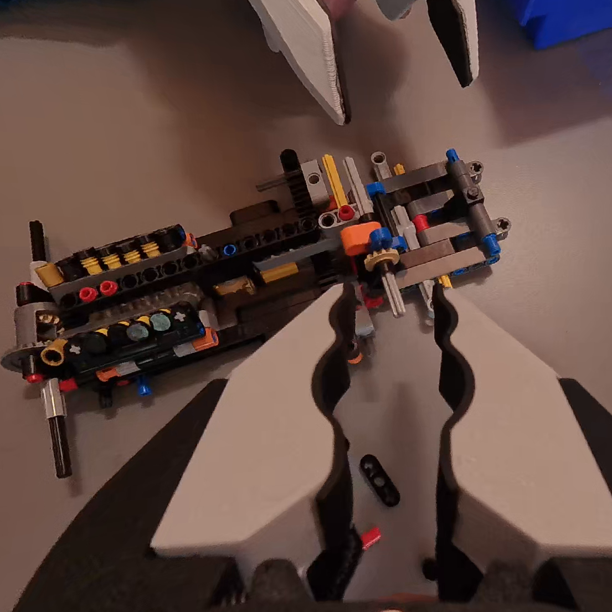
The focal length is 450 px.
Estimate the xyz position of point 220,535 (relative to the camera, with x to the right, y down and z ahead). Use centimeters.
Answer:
(-1.1, 3.3, 6.6)

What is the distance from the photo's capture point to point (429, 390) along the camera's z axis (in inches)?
7.31

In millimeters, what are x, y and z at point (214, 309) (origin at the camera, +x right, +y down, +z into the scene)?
(-35, 3, 207)

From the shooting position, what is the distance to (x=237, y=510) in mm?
69

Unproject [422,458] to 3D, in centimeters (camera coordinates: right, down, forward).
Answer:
(5.1, 6.5, 17.8)

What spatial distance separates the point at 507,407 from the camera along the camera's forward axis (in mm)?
79

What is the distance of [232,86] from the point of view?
25.6 centimetres

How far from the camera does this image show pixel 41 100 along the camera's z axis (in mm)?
275

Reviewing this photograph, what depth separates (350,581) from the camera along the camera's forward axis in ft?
0.56

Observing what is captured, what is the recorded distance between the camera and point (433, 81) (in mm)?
232

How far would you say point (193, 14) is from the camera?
275 millimetres

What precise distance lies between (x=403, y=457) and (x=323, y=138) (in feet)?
0.53

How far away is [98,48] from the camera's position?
28.0 cm
